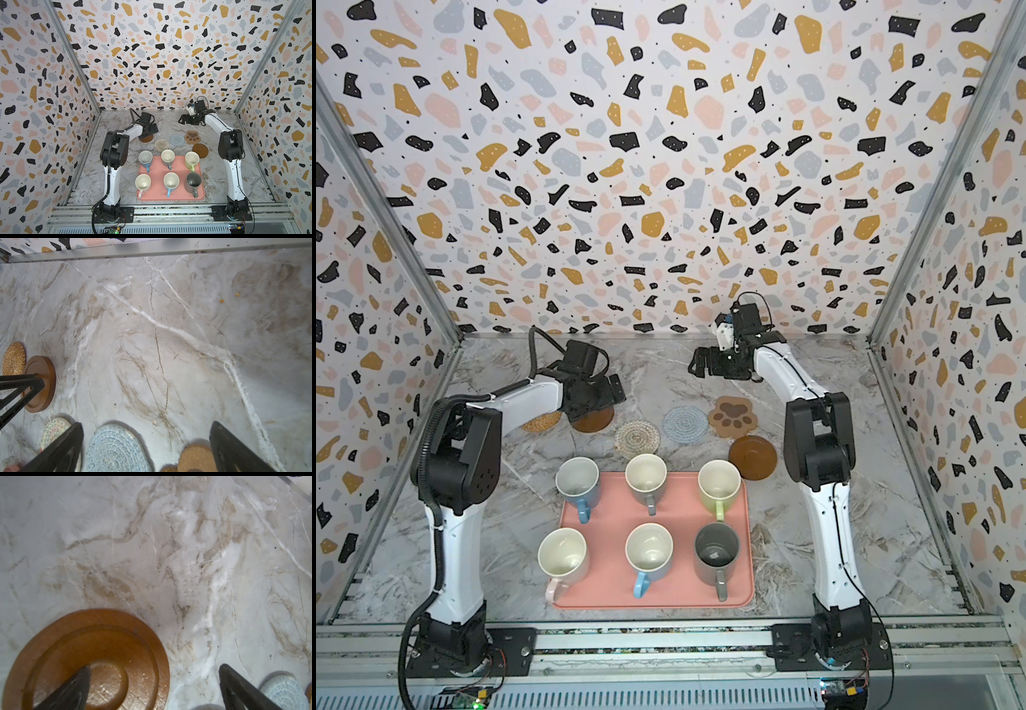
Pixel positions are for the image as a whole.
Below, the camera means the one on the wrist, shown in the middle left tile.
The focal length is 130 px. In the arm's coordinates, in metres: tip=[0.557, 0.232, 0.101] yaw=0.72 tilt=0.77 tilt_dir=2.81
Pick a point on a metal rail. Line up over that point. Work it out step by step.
Metal rail: at (164, 252)
Going straight down, the gripper lands at: (172, 408)
Offset right in the image ≈ -0.002 m
Offset up in the image ≈ 0.209 m
Image right, in the arm's axes = (cos(yaw), sin(yaw)) = (cos(0.72), sin(0.72)) = (0.752, 0.659)
Image up, in the arm's axes = (-sin(yaw), cos(yaw)) = (-0.659, 0.752)
Move = offset right × image right + offset up × image up = -0.002 × (0.752, 0.659) + 0.209 × (-0.659, 0.752) = (-0.139, 0.156) m
Goal = tip + move = (0.557, 0.232) + (-0.139, 0.156) = (0.418, 0.388) m
Length of the move = √((-0.139)² + 0.156²) = 0.209 m
Lined up to begin with (within 0.02 m)? 0.209 ≥ 0.02, so no
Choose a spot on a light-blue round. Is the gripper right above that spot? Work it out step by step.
Light-blue round: at (116, 449)
Going straight down, the gripper lands at: (172, 408)
Offset right in the image ≈ -0.079 m
Offset up in the image ≈ -0.056 m
Image right, in the arm's axes = (cos(yaw), sin(yaw)) = (cos(0.72), sin(0.72)) = (0.752, 0.659)
Image up, in the arm's axes = (-sin(yaw), cos(yaw)) = (-0.659, 0.752)
Move = offset right × image right + offset up × image up = -0.079 × (0.752, 0.659) + (-0.056) × (-0.659, 0.752) = (-0.023, -0.094) m
Goal = tip + move = (0.557, 0.232) + (-0.023, -0.094) = (0.534, 0.138) m
Length of the move = √((-0.023)² + (-0.094)²) = 0.097 m
Lined up (within 0.02 m)? 0.097 ≥ 0.02, so no
